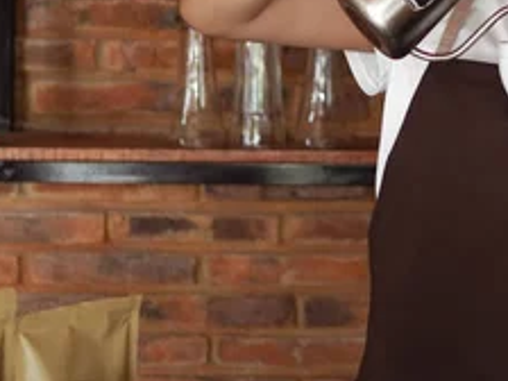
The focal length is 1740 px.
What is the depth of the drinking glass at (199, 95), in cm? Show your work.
Edge pixels: (205, 36), (195, 148)
Real span: about 16.4 cm
Apparent span = sqrt((205 - 195)^2 + (148 - 36)^2) = 112 px
Depth = focal length * real span / apparent span = 1740 * 16.4 / 112 = 254.8 cm
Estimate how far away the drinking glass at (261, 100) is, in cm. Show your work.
Edge pixels: (258, 42), (258, 148)
Real span: about 15.4 cm
Apparent span = 148 - 42 = 106 px
Depth = focal length * real span / apparent span = 1740 * 15.4 / 106 = 252.8 cm
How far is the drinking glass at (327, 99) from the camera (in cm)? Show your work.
Edge pixels: (329, 50), (329, 148)
Real span: about 14.4 cm
Apparent span = 148 - 50 = 98 px
Depth = focal length * real span / apparent span = 1740 * 14.4 / 98 = 255.7 cm
